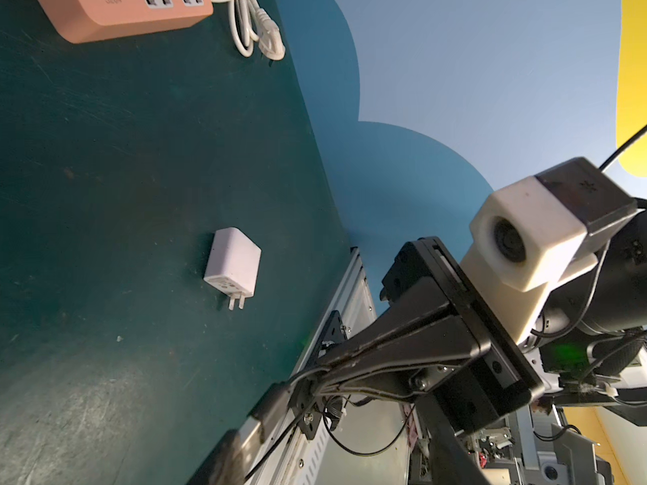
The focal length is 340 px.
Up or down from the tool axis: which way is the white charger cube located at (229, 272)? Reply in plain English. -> In the gripper frame, pointing straight at the white charger cube located at (229, 272) requires the gripper to move down.
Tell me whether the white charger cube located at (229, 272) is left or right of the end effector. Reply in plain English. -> Relative to the end effector, the white charger cube located at (229, 272) falls on the left.
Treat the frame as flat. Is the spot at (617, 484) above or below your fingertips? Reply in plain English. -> In the frame, the spot at (617, 484) is below the fingertips.
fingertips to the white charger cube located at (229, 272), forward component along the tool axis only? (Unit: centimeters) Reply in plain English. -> Projected onto the approach axis, the distance from the fingertips to the white charger cube located at (229, 272) comes to 20.1cm.
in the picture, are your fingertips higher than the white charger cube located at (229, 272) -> No.
